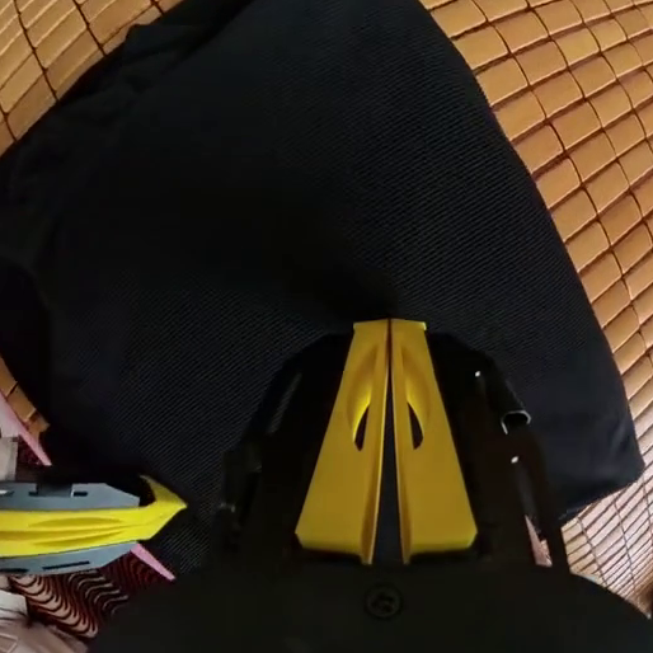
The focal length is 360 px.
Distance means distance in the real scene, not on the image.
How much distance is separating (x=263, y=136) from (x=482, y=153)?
110mm

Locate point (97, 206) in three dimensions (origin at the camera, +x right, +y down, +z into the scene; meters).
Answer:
(-0.130, -0.065, 0.173)

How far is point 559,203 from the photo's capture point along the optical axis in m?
0.180

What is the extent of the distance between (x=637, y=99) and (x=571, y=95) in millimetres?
65

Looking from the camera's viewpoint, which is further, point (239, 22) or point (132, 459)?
point (132, 459)

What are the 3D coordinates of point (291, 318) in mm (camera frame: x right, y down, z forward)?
(-18, -4, 184)

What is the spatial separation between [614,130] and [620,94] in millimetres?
31

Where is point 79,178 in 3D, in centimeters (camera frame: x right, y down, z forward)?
(-14.4, -8.2, 17.0)

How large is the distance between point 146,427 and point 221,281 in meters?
0.103

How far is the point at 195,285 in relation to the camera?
0.596 ft

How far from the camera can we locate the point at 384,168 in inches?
6.38

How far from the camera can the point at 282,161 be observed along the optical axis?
16.4 cm

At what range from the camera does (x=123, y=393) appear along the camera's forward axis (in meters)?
0.198

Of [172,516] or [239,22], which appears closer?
[239,22]

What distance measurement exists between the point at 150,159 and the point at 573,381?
0.907 feet

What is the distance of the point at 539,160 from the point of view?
0.174 metres

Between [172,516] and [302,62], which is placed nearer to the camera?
[302,62]

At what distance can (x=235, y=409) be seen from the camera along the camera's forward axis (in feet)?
0.644

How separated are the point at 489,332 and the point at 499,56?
0.545 ft

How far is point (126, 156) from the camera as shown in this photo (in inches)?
6.55

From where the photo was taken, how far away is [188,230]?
0.574 ft
